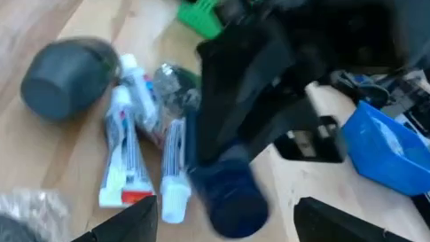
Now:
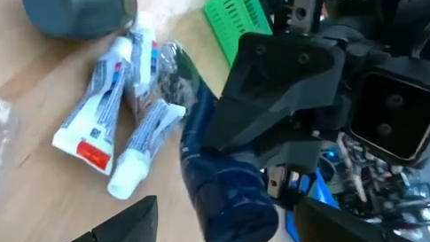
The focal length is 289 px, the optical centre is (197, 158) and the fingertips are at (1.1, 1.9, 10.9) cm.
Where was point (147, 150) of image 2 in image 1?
[180, 171]
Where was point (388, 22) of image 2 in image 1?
out of view
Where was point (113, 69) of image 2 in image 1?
[120, 119]
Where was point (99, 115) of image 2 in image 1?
[126, 162]
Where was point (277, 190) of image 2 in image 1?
[312, 149]
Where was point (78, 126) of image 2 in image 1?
[114, 180]
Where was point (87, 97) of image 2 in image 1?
[110, 152]
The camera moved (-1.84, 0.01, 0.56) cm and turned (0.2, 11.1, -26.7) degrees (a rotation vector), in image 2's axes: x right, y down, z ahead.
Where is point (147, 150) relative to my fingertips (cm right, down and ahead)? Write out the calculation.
In image 1: (180, 171)
Lens distortion: small
Corrected for the turn = (180, 171) rotated by (-0.2, -11.1, 26.7) degrees = (120, 150)
Parallax in x = 120 − 147 = -27 px
Pixels from centre = 120 − 197 = -77 px
Depth = (focal length × move right − pixels from centre × move ahead) ÷ parallax = (289 × (-1.84) − (-77) × 0.56) ÷ (-27) = (-531.76 − (-43.12)) ÷ (-27) = -488.64 ÷ (-27) = 18.1 cm
Right of the camera = (x − centre x) × depth ÷ focal length = (147 − 197) × 18.1 ÷ 289 = -3.1 cm
Down from the camera = (y − centre y) × depth ÷ focal length = (150 − 158) × 18.1 ÷ 289 = -0.5 cm
Offset = (right, down, depth) − fingertips = (-3.1, -0.5, 18.1) − (1.1, 1.9, 10.9) = (-4.2, -2.4, 7.2) cm
Between the fingers? no
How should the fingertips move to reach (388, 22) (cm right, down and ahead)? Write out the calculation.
In image 1: out of view, so can't triangulate
Depth ≈ 17.8 cm
Right of the camera ≈ 12.0 cm
Down from the camera ≈ -8.5 cm
Offset = (right, down, depth) − fingertips = (12.0, -8.5, 17.8) − (1.1, 1.9, 10.9) = (10.9, -10.4, 6.9) cm
Between the fingers? no
